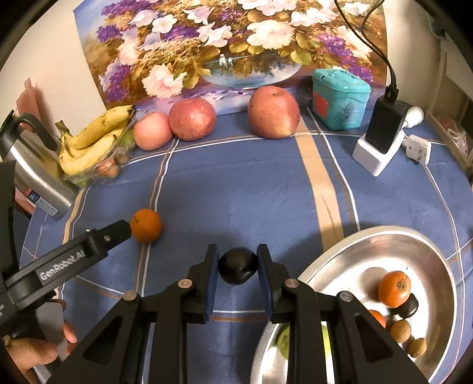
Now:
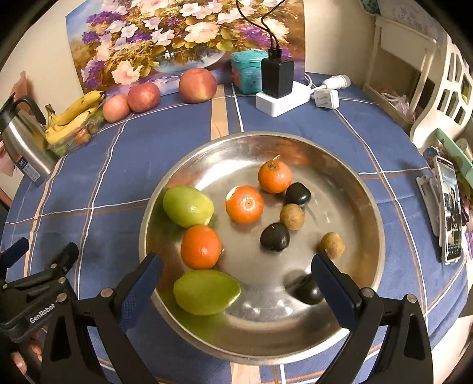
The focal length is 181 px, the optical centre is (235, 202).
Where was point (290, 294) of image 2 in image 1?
out of view
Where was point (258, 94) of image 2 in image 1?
[359, 141]
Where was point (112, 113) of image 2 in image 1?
[148, 139]
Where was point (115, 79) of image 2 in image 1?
[147, 90]
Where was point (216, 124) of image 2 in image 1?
[319, 190]
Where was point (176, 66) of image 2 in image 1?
[235, 77]
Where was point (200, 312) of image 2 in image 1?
out of view
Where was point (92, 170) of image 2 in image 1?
hidden
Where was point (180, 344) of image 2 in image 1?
out of view
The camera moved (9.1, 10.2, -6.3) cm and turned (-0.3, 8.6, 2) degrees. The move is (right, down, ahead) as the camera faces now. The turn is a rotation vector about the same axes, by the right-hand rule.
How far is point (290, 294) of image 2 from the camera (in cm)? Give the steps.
Match in image 1: out of view, so can't triangulate
Depth by eye ≈ 14.2 cm
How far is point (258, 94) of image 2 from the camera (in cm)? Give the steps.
Match in image 1: (359, 141)
Lens distortion: too large to triangulate
Depth by eye ≈ 26.9 cm
